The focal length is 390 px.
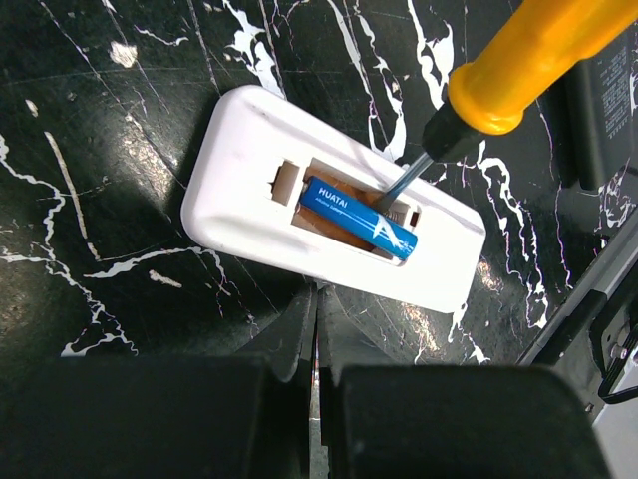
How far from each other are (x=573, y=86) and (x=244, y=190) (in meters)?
0.198

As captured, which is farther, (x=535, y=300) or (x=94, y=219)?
(x=535, y=300)

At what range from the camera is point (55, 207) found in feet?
0.335

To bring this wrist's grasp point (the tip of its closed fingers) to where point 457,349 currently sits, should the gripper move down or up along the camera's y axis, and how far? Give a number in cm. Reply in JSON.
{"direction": "down", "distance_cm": 4.0}

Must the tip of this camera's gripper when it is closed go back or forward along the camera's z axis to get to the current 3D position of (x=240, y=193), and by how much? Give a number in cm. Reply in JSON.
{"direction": "back", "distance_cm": 3.5}

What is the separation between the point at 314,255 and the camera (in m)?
0.129

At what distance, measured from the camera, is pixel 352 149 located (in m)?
0.131

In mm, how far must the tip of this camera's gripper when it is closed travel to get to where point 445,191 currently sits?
81

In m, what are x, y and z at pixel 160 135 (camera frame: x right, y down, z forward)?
(-0.046, -0.031, 0.112)

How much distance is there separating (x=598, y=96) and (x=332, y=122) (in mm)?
166

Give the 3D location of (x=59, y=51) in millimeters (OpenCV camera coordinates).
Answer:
(-65, -48, 96)

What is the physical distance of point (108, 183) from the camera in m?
0.108

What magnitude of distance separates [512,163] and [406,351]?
0.533ft

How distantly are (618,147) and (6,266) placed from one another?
0.991 feet

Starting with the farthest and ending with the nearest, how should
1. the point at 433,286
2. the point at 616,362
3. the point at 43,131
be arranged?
1. the point at 616,362
2. the point at 433,286
3. the point at 43,131

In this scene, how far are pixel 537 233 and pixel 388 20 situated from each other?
0.160m

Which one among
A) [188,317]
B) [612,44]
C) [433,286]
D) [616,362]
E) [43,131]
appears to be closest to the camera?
[43,131]

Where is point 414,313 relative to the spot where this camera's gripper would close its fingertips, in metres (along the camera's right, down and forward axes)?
(0.048, 0.015, 0.041)

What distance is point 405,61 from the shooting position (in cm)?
15.3

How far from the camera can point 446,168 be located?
17.9cm

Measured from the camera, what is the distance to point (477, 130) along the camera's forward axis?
0.088m

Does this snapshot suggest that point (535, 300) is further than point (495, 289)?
Yes

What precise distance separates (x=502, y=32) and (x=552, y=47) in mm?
10

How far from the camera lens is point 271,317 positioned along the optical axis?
0.106 meters

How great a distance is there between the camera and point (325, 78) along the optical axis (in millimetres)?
136

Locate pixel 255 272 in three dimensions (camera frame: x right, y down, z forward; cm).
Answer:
(-2.3, 1.1, 13.8)
